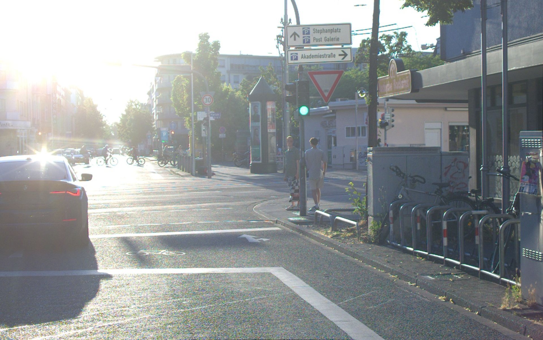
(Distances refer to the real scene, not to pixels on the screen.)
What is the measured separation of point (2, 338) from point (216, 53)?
5088cm

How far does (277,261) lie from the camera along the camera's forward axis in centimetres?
1364

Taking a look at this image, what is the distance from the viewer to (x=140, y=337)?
794 cm

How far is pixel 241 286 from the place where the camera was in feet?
36.7

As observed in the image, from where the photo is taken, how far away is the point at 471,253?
13716 millimetres

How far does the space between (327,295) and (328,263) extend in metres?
3.01

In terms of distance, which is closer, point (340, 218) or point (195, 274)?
point (195, 274)

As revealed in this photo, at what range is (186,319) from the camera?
8.81m

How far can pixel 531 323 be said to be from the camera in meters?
8.54

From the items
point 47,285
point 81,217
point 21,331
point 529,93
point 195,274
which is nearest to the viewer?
point 21,331

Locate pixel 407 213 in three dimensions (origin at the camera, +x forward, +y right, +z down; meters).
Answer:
(13.73, 1.96, 0.66)

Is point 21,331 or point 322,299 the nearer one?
point 21,331

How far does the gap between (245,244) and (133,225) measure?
444cm

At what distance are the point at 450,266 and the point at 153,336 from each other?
518 cm

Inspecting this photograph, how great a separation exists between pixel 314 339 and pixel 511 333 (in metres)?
1.76

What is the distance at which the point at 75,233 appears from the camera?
1441 centimetres

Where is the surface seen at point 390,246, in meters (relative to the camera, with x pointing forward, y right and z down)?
(14.87, 1.86, 1.22)

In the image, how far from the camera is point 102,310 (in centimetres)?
932

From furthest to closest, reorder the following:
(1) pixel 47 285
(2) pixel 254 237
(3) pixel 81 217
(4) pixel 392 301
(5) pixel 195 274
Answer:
(2) pixel 254 237 → (3) pixel 81 217 → (5) pixel 195 274 → (1) pixel 47 285 → (4) pixel 392 301

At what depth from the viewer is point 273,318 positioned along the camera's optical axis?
915 centimetres

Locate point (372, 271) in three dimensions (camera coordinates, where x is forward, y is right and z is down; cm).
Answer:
(1253, 133, 134)

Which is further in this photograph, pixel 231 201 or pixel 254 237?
pixel 231 201

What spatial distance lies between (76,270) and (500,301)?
18.5 feet
